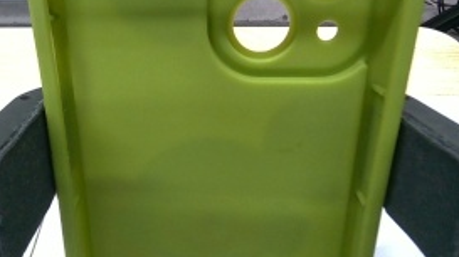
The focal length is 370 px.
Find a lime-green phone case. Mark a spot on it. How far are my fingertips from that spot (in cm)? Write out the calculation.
Where the fingertips would meet: pixel (206, 109), depth ≈ 11.2 cm
Lime-green phone case: pixel (217, 133), depth ≈ 8.3 cm
Ahead = object depth − fingertip depth = 8.3 − 11.2 = -2.9 cm
Right of the fingertips ≈ 0.0 cm
Down from the fingertips ≈ 0.3 cm
Total distance = √(ahead² + right² + down²) = √((-2.9)² + 0.0² + 0.3²) = 2.9 cm
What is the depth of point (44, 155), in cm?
8.1
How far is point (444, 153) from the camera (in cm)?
6.6
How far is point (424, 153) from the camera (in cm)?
7.0
